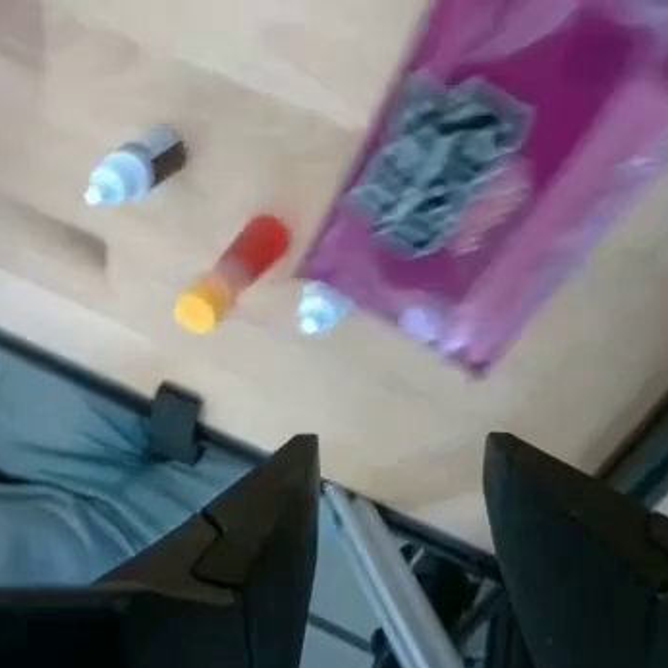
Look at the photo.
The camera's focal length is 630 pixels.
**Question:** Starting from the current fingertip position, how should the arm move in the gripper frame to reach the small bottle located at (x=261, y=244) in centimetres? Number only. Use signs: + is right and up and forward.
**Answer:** -4.2, 0.9, 15.3

